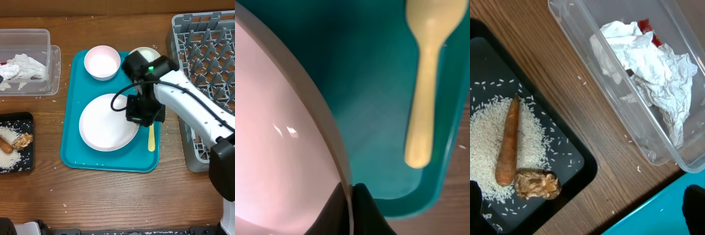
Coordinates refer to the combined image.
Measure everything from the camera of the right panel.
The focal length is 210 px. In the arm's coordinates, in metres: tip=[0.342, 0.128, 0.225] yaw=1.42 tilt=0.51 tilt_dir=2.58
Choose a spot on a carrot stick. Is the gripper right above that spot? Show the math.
Carrot stick: pixel (507, 147)
Spot straight below the gripper: (548, 142)
Error right in the image ≈ -0.056 m
Error up in the image ≈ -0.003 m
Image right, in the arm's axes = (cos(yaw), sin(yaw)) = (cos(1.42), sin(1.42)) = (0.150, 0.989)
Image up, in the arm's axes = (-sin(yaw), cos(yaw)) = (-0.989, 0.150)
Move = error right · image right + error up · image up = -0.056 · (0.150, 0.989) + (-0.003) · (-0.989, 0.150) = (-0.005, -0.056) m
Goal = tip + move = (0.342, 0.128) + (-0.005, -0.056) = (0.337, 0.072) m
Length of the move = √((-0.005)² + (-0.056)²) = 0.056 m
Lined up (within 0.02 m)? 0.056 ≥ 0.02, so no
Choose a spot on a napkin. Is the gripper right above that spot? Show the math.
Napkin: pixel (654, 65)
Spot straight below the gripper: (548, 142)
Error right in the image ≈ 0.143 m
Error up in the image ≈ 0.112 m
Image right, in the arm's axes = (cos(yaw), sin(yaw)) = (cos(1.42), sin(1.42)) = (0.150, 0.989)
Image up, in the arm's axes = (-sin(yaw), cos(yaw)) = (-0.989, 0.150)
Move = error right · image right + error up · image up = 0.143 · (0.150, 0.989) + 0.112 · (-0.989, 0.150) = (-0.089, 0.158) m
Goal = tip + move = (0.342, 0.128) + (-0.089, 0.158) = (0.253, 0.286) m
Length of the move = √((-0.089)² + 0.158²) = 0.181 m
Lined up (within 0.02 m)? 0.181 ≥ 0.02, so no
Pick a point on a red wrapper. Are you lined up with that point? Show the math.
Red wrapper: pixel (647, 28)
Spot straight below the gripper: (548, 142)
Error right in the image ≈ 0.143 m
Error up in the image ≈ 0.173 m
Image right, in the arm's axes = (cos(yaw), sin(yaw)) = (cos(1.42), sin(1.42)) = (0.150, 0.989)
Image up, in the arm's axes = (-sin(yaw), cos(yaw)) = (-0.989, 0.150)
Move = error right · image right + error up · image up = 0.143 · (0.150, 0.989) + 0.173 · (-0.989, 0.150) = (-0.150, 0.167) m
Goal = tip + move = (0.342, 0.128) + (-0.150, 0.167) = (0.192, 0.295) m
Length of the move = √((-0.150)² + 0.167²) = 0.224 m
Lined up (within 0.02 m)? 0.224 ≥ 0.02, so no
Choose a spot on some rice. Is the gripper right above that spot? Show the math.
Rice: pixel (478, 150)
Spot straight below the gripper: (548, 142)
Error right in the image ≈ -0.097 m
Error up in the image ≈ -0.011 m
Image right, in the arm's axes = (cos(yaw), sin(yaw)) = (cos(1.42), sin(1.42)) = (0.150, 0.989)
Image up, in the arm's axes = (-sin(yaw), cos(yaw)) = (-0.989, 0.150)
Move = error right · image right + error up · image up = -0.097 · (0.150, 0.989) + (-0.011) · (-0.989, 0.150) = (-0.004, -0.098) m
Goal = tip + move = (0.342, 0.128) + (-0.004, -0.098) = (0.338, 0.030) m
Length of the move = √((-0.004)² + (-0.098)²) = 0.098 m
Lined up (within 0.02 m)? 0.098 ≥ 0.02, so no
